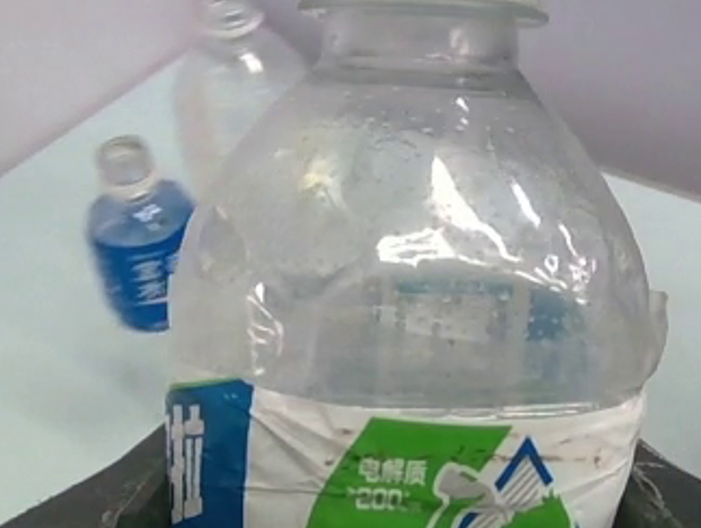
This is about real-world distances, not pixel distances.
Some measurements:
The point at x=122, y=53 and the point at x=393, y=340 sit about 86.9 cm from each other.
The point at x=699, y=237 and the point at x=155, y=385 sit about 44.8 cm from each other.
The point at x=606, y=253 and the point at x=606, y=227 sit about 0.4 cm from each other.
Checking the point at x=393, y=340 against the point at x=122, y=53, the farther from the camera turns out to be the point at x=122, y=53.
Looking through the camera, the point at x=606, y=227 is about 10.2 cm away.
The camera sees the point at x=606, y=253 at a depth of 9.9 cm.
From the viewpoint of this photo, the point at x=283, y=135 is 10.4 cm away.
